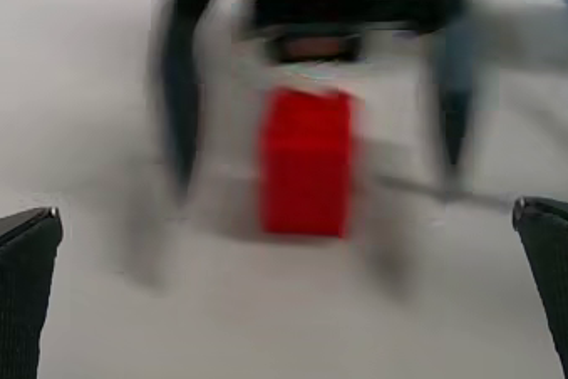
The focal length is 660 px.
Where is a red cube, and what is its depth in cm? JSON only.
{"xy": [305, 161], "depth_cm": 20.0}
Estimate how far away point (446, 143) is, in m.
0.215
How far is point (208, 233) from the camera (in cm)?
23.0
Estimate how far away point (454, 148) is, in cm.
21.4
